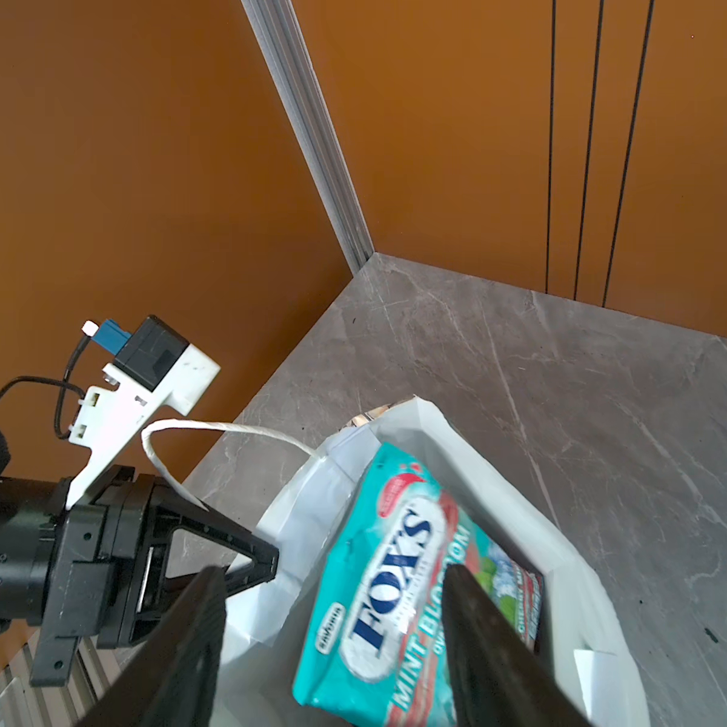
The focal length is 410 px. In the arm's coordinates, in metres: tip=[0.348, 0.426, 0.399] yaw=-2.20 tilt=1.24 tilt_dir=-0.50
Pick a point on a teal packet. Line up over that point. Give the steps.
Teal packet: at (371, 672)
Where the gripper would land: (484, 707)
Offset right in the picture: about -0.035 m
Offset up in the picture: about 0.003 m
Picture right, in the arm's axes = (cos(yaw), sin(yaw)) = (cos(-2.20), sin(-2.20)) = (-0.589, -0.808)
Picture up, in the arm's axes = (-sin(yaw), cos(yaw)) = (0.808, -0.589)
Move = offset right * picture right + offset up * picture up = -0.035 * (-0.589, -0.808) + 0.003 * (0.808, -0.589) = (0.023, 0.027) m
New position = tip + move = (0.348, 0.426) + (0.023, 0.027) = (0.371, 0.453) m
Distance to move = sqrt(0.023^2 + 0.027^2) = 0.035 m
Lined up to begin with (within 0.02 m)? 0.035 >= 0.02, so no
